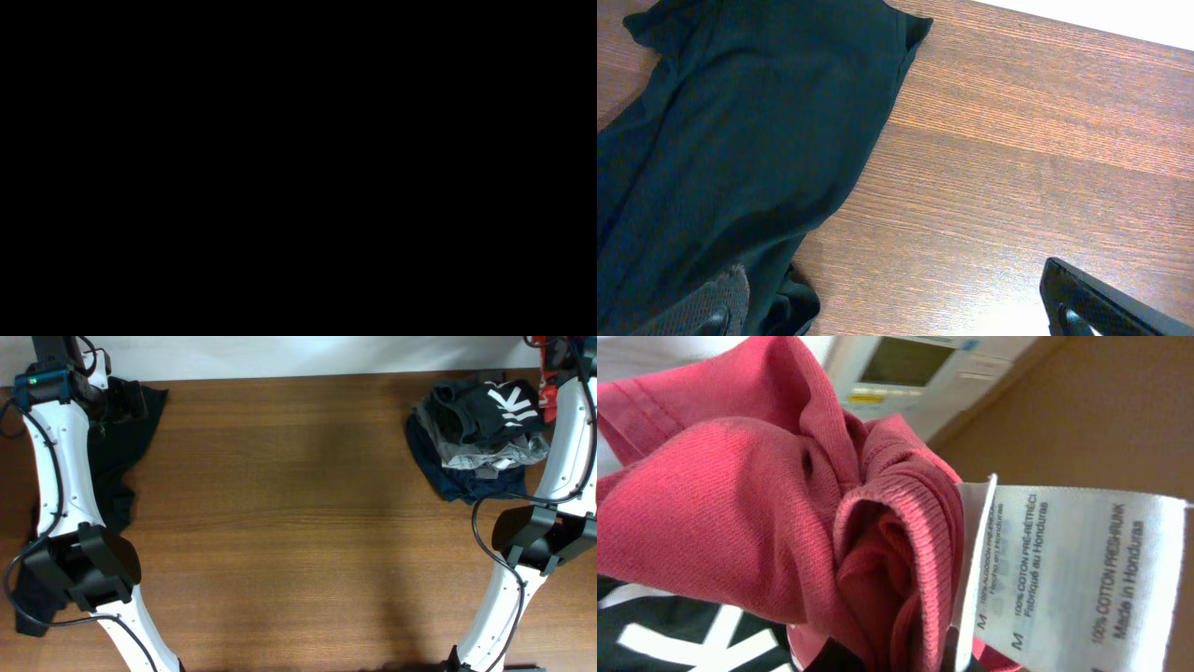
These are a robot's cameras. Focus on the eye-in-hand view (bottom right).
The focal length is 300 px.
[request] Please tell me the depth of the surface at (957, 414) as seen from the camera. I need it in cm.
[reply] 43.5 cm
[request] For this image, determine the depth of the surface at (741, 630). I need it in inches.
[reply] 8.9 in
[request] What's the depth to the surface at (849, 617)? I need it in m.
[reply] 0.077 m
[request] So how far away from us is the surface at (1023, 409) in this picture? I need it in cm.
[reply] 38.3 cm
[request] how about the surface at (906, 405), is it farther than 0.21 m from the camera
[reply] yep
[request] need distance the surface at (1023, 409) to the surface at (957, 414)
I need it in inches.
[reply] 3.6 in
